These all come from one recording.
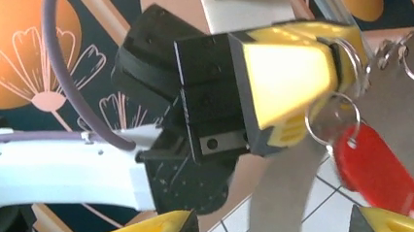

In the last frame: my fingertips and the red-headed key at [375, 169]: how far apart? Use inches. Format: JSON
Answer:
{"estimate_in": 2.1}
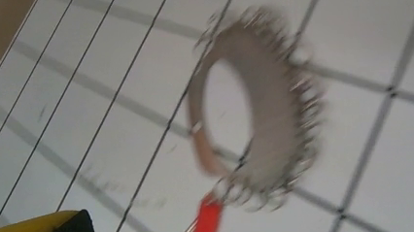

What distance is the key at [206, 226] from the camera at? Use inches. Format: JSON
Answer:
{"estimate_in": 13.1}
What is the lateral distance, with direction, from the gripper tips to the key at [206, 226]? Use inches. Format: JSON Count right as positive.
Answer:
{"right_in": -2.1}
